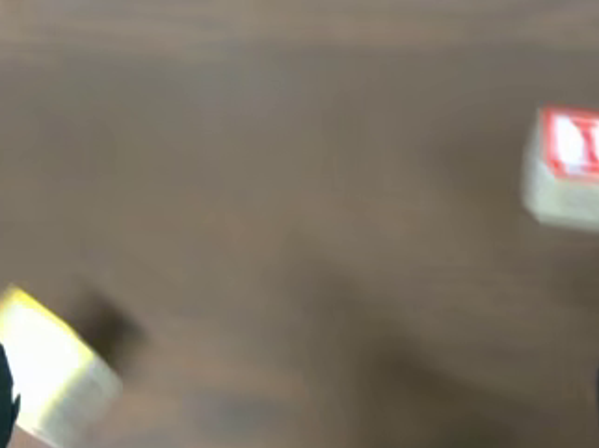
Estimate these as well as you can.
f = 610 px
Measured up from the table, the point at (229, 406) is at 0.0 cm.
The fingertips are 11.7 cm off the table.
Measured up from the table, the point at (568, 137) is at 3.0 cm.
